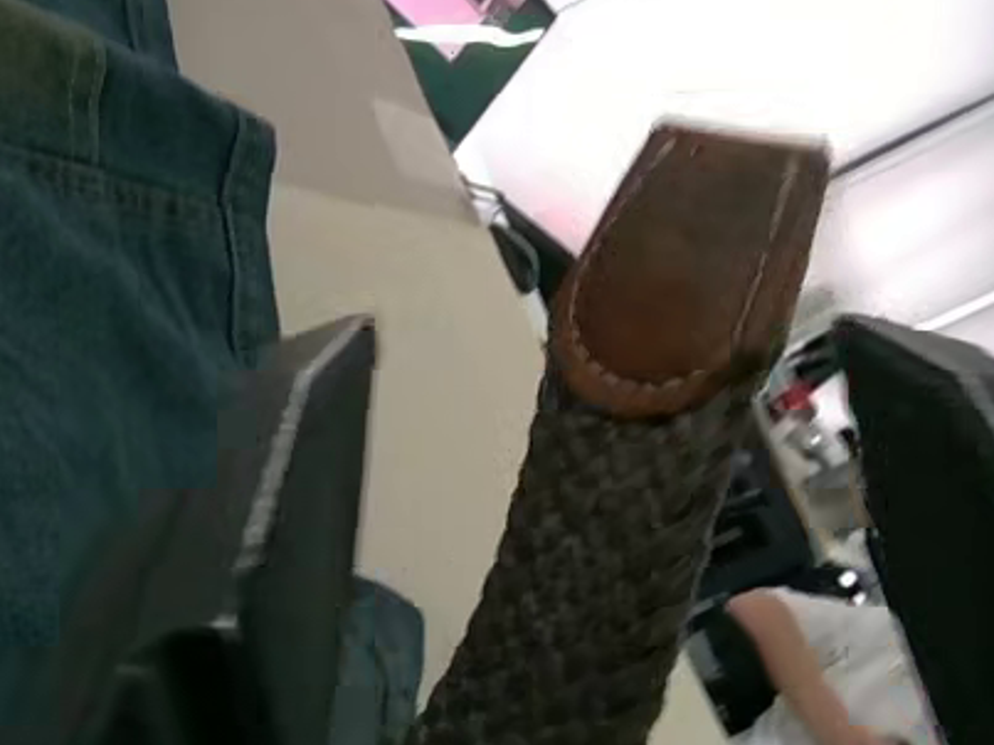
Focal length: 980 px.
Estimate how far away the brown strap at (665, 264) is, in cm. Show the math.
Real span: about 2.1 cm
Edges: (589, 242), (793, 302)
Apparent span = sqrt((793 - 589)^2 + (302 - 242)^2) = 213 px
Distance from the camera = focal length * real span / apparent span = 980 * 2.1 / 213 = 9.7 cm
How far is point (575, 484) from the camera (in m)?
0.082
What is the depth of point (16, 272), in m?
0.227
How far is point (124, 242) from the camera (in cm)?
26.5
